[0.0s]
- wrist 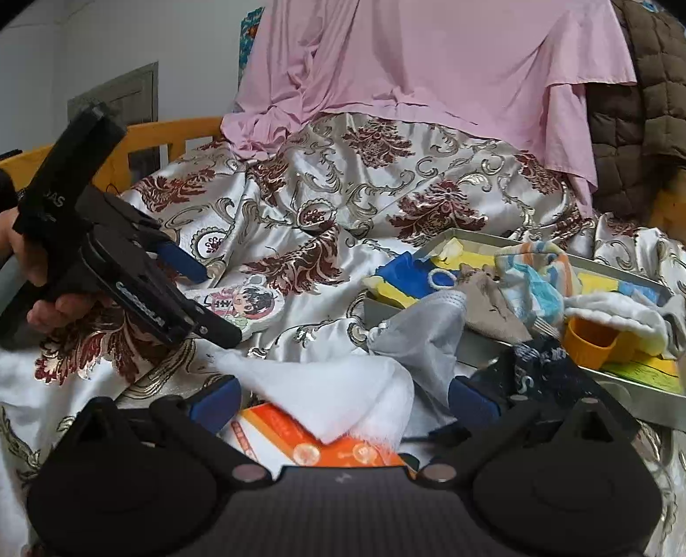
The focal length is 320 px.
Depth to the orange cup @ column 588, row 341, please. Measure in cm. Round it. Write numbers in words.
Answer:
twenty-two centimetres
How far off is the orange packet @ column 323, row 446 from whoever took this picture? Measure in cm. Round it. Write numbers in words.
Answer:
fourteen centimetres
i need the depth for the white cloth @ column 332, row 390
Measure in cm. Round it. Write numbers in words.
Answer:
fifteen centimetres
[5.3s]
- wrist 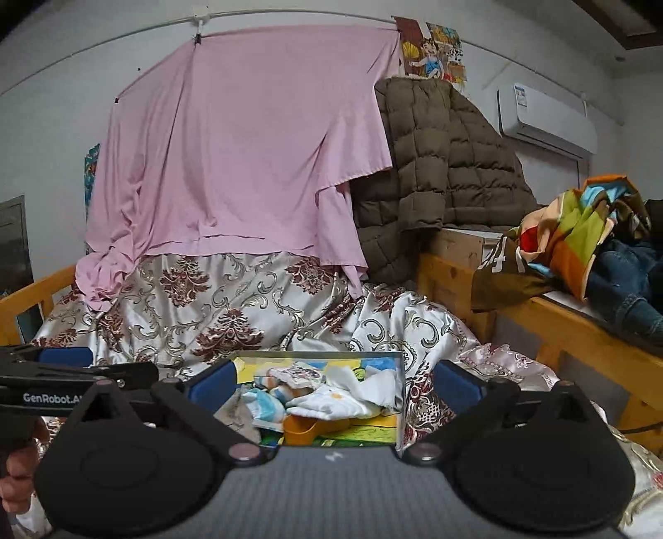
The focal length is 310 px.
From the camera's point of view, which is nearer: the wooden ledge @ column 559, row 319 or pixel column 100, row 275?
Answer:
the wooden ledge @ column 559, row 319
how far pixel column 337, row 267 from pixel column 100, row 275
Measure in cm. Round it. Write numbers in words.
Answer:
seventy-seven centimetres
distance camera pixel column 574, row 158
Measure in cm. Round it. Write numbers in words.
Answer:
one hundred forty-one centimetres
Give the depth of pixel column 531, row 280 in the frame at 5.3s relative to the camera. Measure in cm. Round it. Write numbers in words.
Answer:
forty-three centimetres
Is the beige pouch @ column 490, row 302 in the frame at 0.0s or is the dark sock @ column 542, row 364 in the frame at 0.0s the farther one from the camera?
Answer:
the beige pouch
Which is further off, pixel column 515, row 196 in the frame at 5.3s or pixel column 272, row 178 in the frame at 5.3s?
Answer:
pixel column 272, row 178 in the frame at 5.3s
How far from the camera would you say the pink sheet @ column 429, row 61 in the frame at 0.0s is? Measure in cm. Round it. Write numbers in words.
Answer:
eighty-one centimetres
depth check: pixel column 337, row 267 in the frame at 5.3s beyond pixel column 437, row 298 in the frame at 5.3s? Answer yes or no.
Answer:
yes
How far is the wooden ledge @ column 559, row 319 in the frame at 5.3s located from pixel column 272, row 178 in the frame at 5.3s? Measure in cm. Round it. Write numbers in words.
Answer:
one hundred four centimetres
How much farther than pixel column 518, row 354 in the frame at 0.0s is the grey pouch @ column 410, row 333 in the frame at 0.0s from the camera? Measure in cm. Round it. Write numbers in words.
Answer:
three centimetres
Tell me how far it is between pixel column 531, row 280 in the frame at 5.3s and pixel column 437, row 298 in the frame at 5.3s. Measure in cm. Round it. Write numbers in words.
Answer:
thirty-one centimetres
